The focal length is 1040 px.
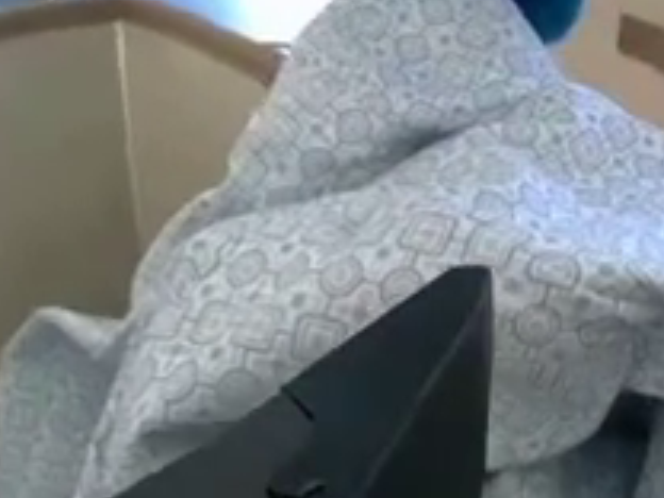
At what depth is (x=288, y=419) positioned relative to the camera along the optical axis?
0.244 feet

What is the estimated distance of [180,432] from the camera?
14.7 centimetres

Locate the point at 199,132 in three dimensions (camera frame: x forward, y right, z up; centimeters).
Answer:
(35.4, -4.2, 3.9)

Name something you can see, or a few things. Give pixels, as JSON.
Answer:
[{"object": "pale garment", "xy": [461, 228]}]

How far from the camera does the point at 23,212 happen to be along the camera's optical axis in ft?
1.224

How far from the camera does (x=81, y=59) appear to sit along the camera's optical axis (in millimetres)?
361

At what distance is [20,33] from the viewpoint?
34.9 centimetres

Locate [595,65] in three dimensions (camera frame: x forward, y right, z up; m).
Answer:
(0.587, 0.154, 0.107)

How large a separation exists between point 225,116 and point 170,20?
0.119ft

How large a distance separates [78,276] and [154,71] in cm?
8.1

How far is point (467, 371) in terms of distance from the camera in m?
0.092

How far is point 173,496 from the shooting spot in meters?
0.066

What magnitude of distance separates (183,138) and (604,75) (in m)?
0.310

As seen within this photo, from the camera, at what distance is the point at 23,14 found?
347mm
